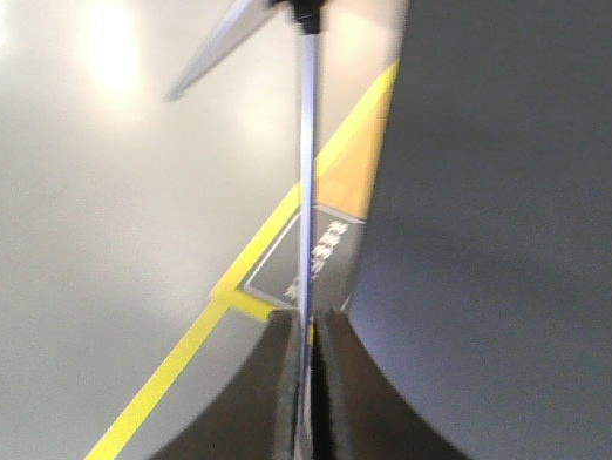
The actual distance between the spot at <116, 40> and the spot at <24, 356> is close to 1.66 meters.
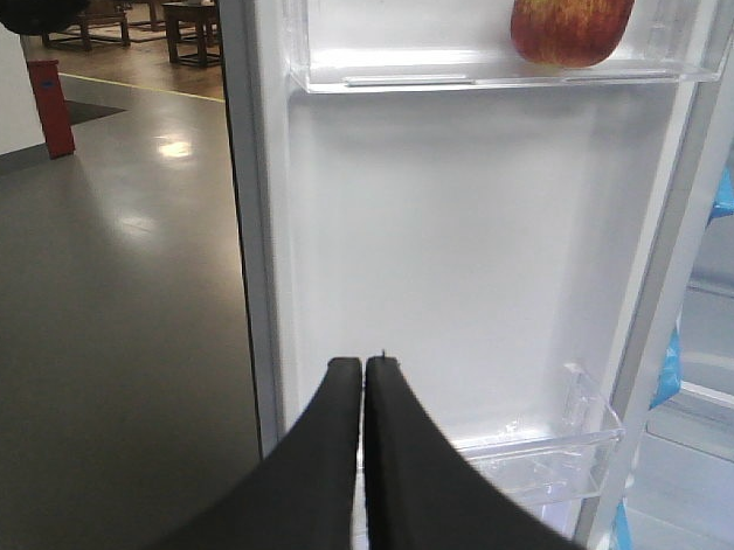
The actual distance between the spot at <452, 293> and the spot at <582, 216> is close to 0.13 meters.
